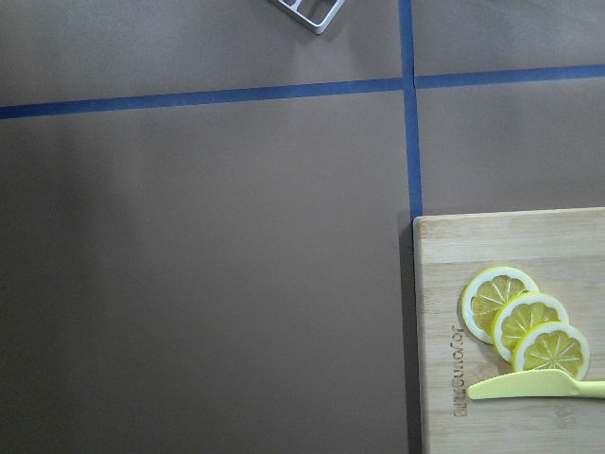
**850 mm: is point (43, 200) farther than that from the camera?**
No

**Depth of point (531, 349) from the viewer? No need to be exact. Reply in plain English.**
Approximately 318 mm.

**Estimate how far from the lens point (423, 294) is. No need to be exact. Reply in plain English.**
The depth is 332 mm.

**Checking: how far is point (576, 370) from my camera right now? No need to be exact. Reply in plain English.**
Approximately 323 mm.

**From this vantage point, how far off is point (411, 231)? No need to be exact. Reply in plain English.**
Its depth is about 346 mm.

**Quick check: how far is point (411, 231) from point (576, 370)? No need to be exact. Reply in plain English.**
Just about 156 mm.

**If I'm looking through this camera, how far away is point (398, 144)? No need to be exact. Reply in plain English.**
About 347 mm.

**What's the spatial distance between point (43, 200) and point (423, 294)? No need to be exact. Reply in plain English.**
About 310 mm apart.

